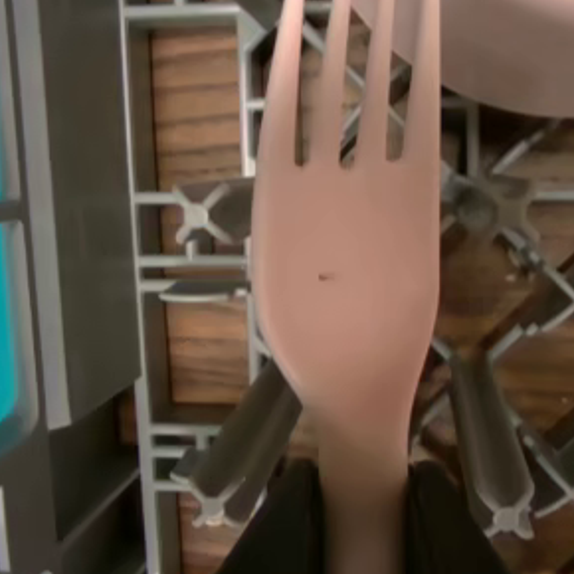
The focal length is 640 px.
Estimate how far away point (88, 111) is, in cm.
16.3
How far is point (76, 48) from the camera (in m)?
0.16
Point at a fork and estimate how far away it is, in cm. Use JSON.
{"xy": [347, 214], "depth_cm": 8.5}
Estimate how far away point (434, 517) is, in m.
0.07
